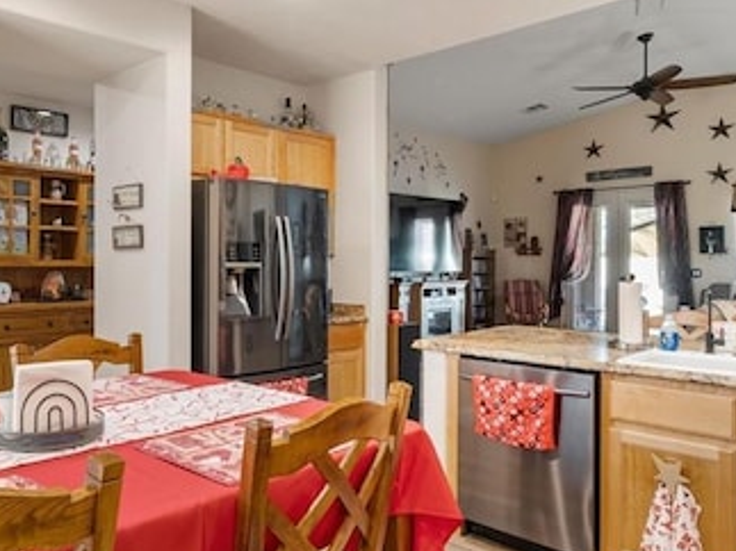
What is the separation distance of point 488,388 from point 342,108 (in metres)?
2.61

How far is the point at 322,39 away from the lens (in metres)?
3.82

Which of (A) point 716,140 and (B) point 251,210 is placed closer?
(B) point 251,210

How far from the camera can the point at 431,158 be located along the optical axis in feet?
26.4

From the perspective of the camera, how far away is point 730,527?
7.94ft

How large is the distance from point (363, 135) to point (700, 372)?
109 inches

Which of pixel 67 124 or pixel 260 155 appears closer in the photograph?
pixel 260 155

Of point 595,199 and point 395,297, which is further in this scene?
point 595,199

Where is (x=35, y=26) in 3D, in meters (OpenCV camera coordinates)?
(-1.50, -1.13, 2.60)

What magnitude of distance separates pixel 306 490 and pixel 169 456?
0.28 m

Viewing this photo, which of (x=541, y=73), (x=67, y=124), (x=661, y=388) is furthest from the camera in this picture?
(x=541, y=73)

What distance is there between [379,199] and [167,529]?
12.3ft

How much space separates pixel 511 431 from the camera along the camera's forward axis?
279 cm

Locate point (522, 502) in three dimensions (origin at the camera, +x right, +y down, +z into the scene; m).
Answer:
(0.62, 0.96, 2.85)

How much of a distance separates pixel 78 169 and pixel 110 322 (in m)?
2.05

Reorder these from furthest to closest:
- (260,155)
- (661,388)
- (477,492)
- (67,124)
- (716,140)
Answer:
(716,140) → (67,124) → (260,155) → (477,492) → (661,388)

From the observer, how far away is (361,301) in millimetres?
4604

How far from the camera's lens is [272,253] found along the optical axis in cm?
357

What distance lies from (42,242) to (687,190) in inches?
278

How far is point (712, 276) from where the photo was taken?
7967mm

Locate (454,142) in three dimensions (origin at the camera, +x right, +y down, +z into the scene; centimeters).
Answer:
(106, -175, 858)

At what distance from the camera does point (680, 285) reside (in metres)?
8.03

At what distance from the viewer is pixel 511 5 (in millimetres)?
3487
